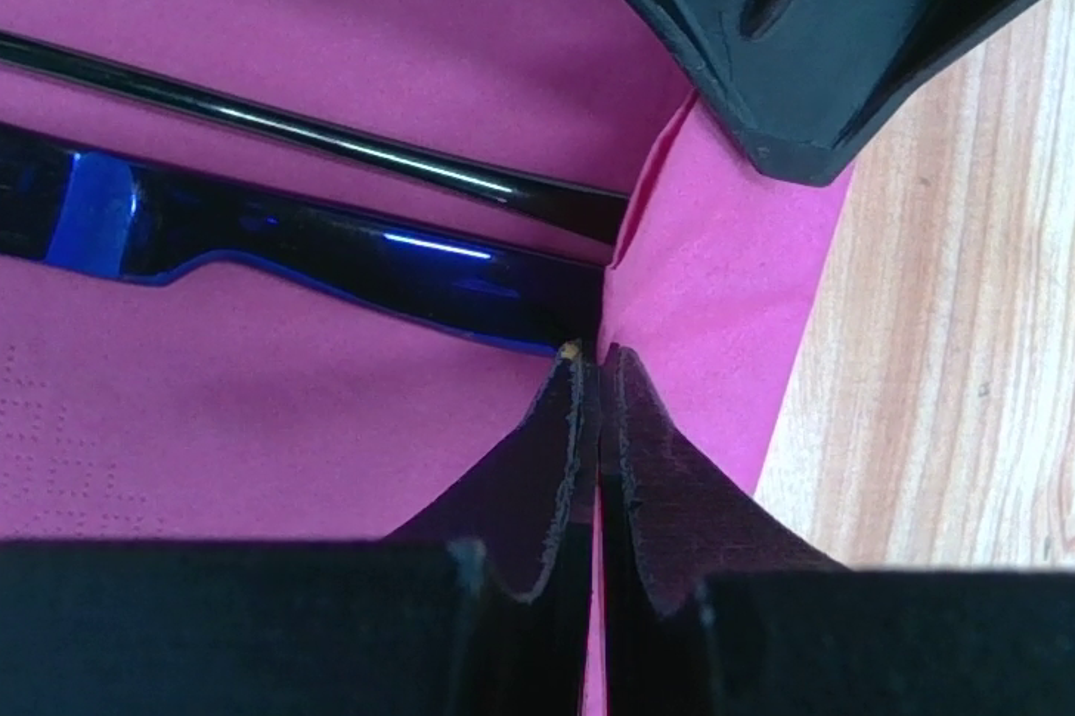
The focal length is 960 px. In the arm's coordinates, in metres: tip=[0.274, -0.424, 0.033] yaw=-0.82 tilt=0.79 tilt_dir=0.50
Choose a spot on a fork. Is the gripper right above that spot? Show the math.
Fork: at (204, 105)
Where the gripper would land: (573, 345)
Gap right in the picture ≈ -0.058 m
Gap up in the picture ≈ 0.040 m
Picture right, in the arm's axes = (cos(yaw), sin(yaw)) = (cos(-0.82), sin(-0.82)) = (0.682, -0.731)
Picture up, in the arm's axes = (-sin(yaw), cos(yaw)) = (0.731, 0.682)
Move = gap right · picture right + gap up · picture up = -0.058 · (0.682, -0.731) + 0.040 · (0.731, 0.682) = (-0.010, 0.070) m
Goal = tip + move = (0.274, -0.424) + (-0.010, 0.070) = (0.264, -0.354) m
Distance to move = √((-0.010)² + 0.070²) = 0.071 m
Lined up (within 0.02 m)? 0.071 ≥ 0.02, so no
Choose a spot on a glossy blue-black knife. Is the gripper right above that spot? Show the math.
Glossy blue-black knife: at (90, 211)
Where the gripper would land: (573, 345)
Gap right in the picture ≈ -0.074 m
Gap up in the picture ≈ 0.024 m
Picture right, in the arm's axes = (cos(yaw), sin(yaw)) = (cos(-0.82), sin(-0.82)) = (0.682, -0.731)
Picture up, in the arm's axes = (-sin(yaw), cos(yaw)) = (0.731, 0.682)
Move = gap right · picture right + gap up · picture up = -0.074 · (0.682, -0.731) + 0.024 · (0.731, 0.682) = (-0.033, 0.070) m
Goal = tip + move = (0.274, -0.424) + (-0.033, 0.070) = (0.241, -0.354) m
Distance to move = √((-0.033)² + 0.070²) = 0.077 m
Lined up (within 0.02 m)? 0.077 ≥ 0.02, so no
